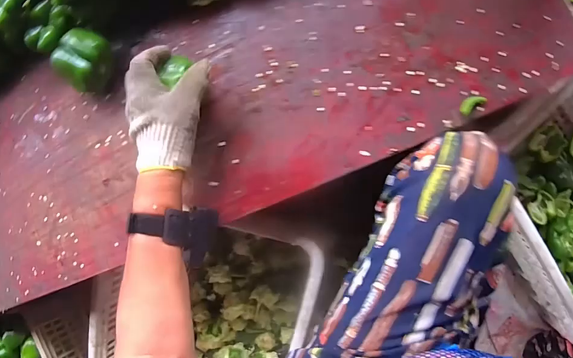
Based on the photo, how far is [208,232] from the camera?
0.413 meters

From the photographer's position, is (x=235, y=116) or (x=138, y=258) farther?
(x=235, y=116)

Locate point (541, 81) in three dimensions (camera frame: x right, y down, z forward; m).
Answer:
(0.325, -0.123, 0.383)

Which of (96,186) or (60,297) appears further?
(60,297)

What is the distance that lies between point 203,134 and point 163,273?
0.186m

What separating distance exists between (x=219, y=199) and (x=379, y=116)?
0.698ft

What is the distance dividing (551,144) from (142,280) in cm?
77.5

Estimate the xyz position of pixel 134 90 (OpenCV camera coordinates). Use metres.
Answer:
(-0.165, -0.094, 0.372)

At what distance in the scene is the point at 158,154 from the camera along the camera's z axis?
0.362 metres

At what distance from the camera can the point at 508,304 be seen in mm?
665

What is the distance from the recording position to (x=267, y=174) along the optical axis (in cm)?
43.6

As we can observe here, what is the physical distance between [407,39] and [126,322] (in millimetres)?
442

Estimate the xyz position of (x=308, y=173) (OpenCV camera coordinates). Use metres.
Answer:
(0.025, -0.006, 0.427)

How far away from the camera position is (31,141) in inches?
19.79

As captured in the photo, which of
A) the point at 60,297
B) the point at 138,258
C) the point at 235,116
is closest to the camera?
the point at 138,258

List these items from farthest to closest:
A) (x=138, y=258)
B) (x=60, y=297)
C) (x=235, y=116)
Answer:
(x=60, y=297)
(x=235, y=116)
(x=138, y=258)

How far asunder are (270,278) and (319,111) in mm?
390

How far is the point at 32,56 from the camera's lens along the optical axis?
0.502m

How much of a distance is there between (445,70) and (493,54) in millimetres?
71

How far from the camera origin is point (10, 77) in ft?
1.673

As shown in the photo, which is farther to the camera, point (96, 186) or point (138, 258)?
point (96, 186)

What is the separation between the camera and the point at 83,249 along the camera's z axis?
0.473 meters

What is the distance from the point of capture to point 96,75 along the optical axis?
17.19 inches
